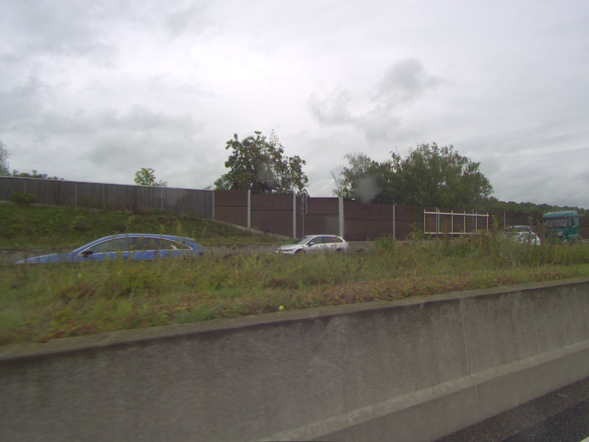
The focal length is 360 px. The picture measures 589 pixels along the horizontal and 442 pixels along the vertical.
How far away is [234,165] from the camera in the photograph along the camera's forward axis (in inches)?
1479

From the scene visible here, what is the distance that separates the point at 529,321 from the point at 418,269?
1753 mm

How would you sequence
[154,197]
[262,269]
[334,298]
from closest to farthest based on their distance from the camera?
1. [334,298]
2. [262,269]
3. [154,197]

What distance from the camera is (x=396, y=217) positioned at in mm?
34020

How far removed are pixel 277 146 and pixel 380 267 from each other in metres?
35.6

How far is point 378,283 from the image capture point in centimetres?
387

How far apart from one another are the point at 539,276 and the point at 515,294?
1195 millimetres

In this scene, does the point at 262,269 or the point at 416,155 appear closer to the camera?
the point at 262,269

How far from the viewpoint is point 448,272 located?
16.3 feet

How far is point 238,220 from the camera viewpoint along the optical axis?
104 feet

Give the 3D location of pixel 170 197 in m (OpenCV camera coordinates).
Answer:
(-10.31, -1.83, 30.21)

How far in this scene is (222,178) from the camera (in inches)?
1779

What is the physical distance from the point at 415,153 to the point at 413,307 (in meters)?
64.0

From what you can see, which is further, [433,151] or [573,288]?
[433,151]

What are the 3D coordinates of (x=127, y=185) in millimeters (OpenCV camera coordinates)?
(-13088, -2685, 28486)

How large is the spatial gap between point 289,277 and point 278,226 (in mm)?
27040

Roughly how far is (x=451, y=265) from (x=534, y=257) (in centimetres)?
206

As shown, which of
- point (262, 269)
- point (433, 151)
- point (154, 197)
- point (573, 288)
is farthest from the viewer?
point (433, 151)

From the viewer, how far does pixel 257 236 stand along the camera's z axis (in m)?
28.0

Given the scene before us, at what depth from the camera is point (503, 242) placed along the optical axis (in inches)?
257

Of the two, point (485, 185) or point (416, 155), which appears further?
point (416, 155)

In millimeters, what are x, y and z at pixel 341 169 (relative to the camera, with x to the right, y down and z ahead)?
(8137, -8541, 63043)

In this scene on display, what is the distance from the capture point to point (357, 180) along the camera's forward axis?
62634 millimetres
